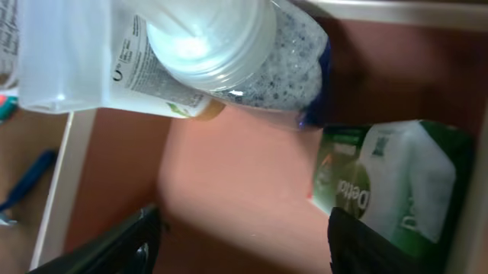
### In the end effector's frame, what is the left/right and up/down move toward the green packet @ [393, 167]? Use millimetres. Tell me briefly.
It's 55 millimetres to the right and 24 millimetres up.

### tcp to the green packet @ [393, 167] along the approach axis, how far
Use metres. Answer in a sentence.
To be level with the green packet @ [393, 167], the gripper must still advance 0.005 metres.

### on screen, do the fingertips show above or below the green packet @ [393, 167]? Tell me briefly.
In the photo, the fingertips are below the green packet @ [393, 167].

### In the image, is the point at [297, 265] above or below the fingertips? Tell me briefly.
The point at [297, 265] appears below the fingertips in the image.

